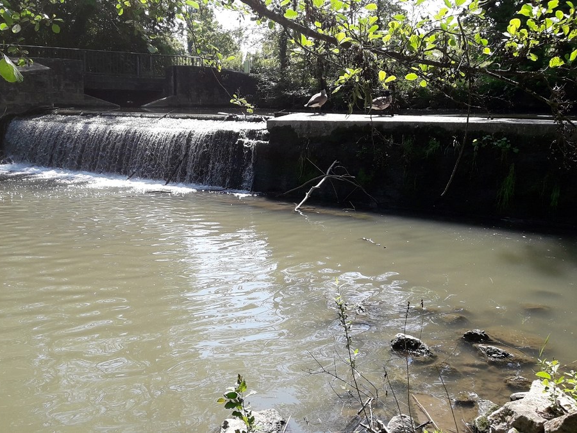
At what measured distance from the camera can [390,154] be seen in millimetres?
8410

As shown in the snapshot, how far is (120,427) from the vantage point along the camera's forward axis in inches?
106

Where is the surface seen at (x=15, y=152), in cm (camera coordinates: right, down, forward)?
(-670, -156, 1302)

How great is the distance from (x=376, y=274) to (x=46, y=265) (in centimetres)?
314

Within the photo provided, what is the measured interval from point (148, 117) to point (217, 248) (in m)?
7.57

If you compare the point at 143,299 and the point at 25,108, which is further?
the point at 25,108

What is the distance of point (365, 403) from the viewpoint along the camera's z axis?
9.44ft

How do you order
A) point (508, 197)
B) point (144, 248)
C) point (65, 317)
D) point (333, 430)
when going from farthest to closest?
1. point (508, 197)
2. point (144, 248)
3. point (65, 317)
4. point (333, 430)

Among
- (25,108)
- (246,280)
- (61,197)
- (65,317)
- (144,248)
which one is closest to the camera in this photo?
(65,317)

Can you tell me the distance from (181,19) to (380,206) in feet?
18.8

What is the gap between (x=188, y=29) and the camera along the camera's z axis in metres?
3.25

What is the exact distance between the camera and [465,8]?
2.30m

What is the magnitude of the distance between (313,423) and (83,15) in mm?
23625

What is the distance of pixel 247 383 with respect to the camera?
318cm

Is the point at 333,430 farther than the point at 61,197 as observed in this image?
No

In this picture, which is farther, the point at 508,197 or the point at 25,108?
the point at 25,108

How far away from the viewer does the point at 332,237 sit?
651 cm

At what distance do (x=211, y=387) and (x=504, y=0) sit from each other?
45.0 ft

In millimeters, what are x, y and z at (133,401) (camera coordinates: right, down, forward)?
(-844, 1003, 2914)

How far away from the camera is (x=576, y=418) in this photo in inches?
80.5

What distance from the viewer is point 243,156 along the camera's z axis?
32.9ft

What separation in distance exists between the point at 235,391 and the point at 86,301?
271 centimetres

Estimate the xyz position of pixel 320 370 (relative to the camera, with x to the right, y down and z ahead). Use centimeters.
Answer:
(19, 94, 336)
